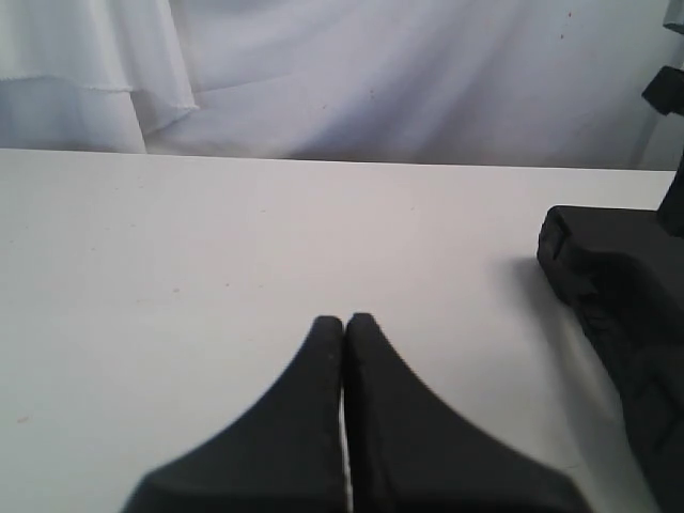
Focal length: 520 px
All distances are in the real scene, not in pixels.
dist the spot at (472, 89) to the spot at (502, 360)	54.0cm
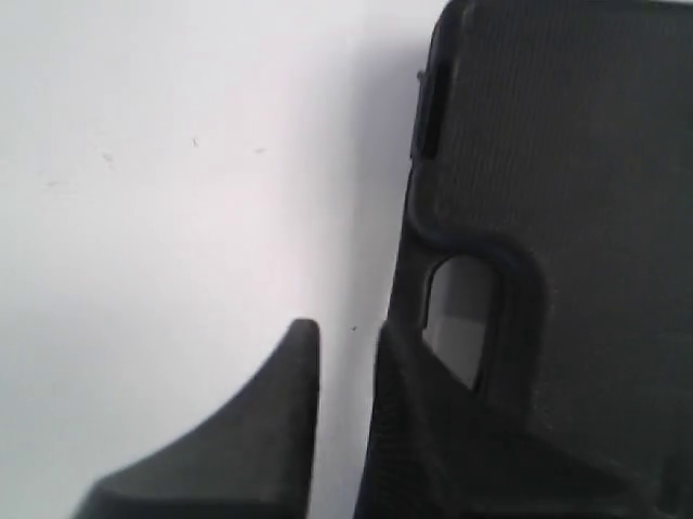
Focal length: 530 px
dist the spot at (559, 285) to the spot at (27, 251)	23.8cm
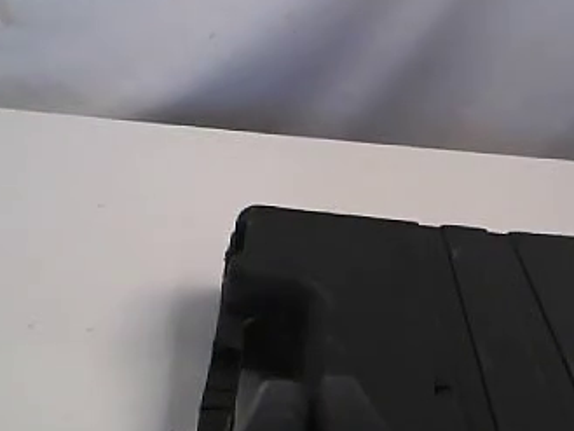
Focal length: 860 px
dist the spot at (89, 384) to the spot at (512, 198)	35.1cm
